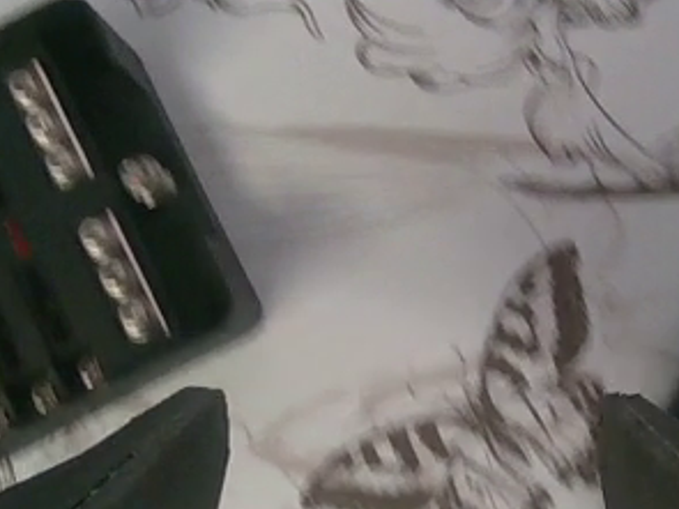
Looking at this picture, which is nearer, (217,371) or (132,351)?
(132,351)

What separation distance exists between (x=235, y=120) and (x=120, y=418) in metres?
0.080

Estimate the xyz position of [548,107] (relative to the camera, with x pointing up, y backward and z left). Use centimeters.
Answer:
(3.7, -22.6, -5.3)

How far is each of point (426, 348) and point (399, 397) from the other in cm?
1.4

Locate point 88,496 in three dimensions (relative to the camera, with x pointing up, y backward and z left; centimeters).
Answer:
(-2.6, -9.7, 2.6)

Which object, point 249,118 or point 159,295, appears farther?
point 249,118

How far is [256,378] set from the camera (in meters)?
0.227

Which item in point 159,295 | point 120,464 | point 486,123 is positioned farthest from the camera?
point 486,123

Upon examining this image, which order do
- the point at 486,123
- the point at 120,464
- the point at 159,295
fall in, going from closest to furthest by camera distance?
the point at 120,464, the point at 159,295, the point at 486,123

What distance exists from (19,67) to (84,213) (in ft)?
0.120

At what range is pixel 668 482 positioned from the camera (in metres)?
0.104

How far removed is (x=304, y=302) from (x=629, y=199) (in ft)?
0.278

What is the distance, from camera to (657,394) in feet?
0.699

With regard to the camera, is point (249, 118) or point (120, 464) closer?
point (120, 464)

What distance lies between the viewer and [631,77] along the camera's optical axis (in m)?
0.224

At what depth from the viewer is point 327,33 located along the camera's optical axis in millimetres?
235

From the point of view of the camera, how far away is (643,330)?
216 mm

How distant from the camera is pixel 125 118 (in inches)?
8.51

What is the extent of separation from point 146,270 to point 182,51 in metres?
0.065

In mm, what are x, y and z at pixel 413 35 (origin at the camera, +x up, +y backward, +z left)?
(55, -232, -19)

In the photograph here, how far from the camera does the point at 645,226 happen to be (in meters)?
0.219

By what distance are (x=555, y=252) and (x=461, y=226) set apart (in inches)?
0.95

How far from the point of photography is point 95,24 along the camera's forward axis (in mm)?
212
